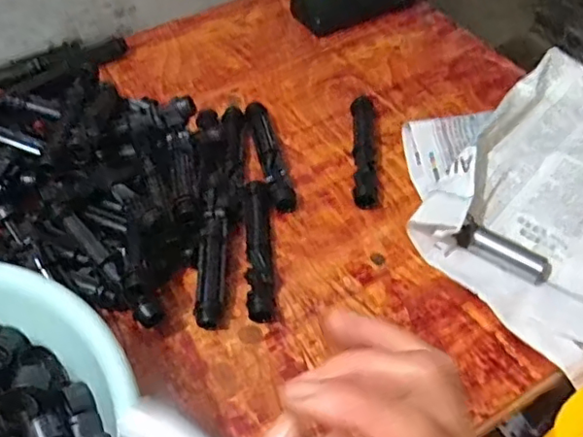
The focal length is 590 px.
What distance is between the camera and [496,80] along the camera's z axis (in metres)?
0.72

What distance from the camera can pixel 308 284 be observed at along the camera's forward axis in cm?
52.3

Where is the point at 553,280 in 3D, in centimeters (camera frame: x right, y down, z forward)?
(23.1, 5.5, 52.5)

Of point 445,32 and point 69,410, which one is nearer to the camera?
point 69,410

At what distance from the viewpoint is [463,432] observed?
0.20 m

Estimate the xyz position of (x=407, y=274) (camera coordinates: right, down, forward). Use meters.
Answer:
(0.105, 0.051, 0.534)

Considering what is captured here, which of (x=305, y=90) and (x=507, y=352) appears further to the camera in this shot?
(x=305, y=90)

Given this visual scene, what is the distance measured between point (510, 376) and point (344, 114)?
33.4cm

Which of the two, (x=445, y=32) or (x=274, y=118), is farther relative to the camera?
(x=445, y=32)

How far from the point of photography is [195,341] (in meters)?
0.48

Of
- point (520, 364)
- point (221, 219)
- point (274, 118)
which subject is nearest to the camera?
point (520, 364)

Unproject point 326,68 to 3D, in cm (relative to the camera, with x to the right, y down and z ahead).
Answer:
(4.3, -18.1, 72.9)

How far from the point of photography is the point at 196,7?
2.639ft

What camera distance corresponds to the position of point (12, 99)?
0.62 metres

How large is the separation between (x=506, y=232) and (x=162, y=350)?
0.33m

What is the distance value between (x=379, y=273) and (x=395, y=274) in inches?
0.59

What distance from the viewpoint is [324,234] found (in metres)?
0.56

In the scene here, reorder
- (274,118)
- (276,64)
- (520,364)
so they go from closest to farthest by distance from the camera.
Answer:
1. (520,364)
2. (274,118)
3. (276,64)

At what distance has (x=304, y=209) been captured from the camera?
1.886ft

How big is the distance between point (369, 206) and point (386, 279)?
3.26 inches

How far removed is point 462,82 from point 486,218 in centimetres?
21.6

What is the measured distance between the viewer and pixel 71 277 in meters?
0.50

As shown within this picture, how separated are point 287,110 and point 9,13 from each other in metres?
0.33
